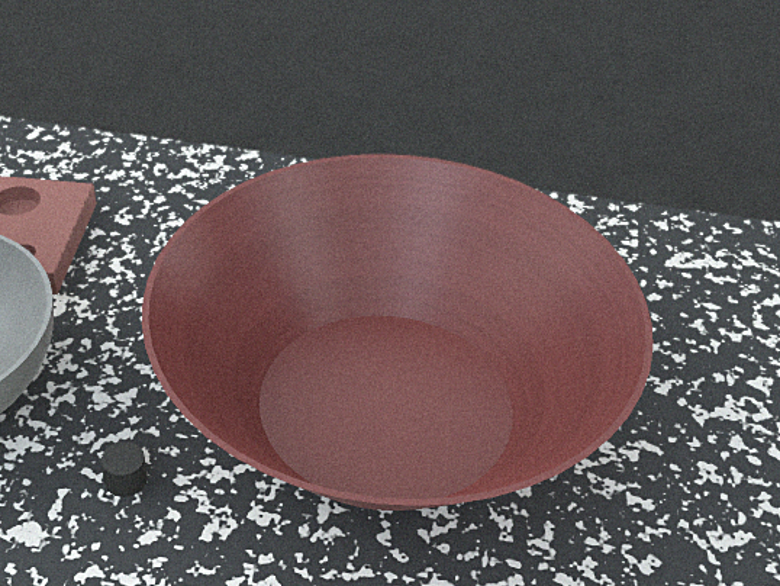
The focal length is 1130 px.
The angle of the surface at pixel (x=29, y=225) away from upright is 90 deg.
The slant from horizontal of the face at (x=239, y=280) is 54 deg.
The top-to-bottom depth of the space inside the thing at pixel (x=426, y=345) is 2 inches.
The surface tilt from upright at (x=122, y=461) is 90 deg.
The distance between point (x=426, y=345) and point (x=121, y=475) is 6 inches.
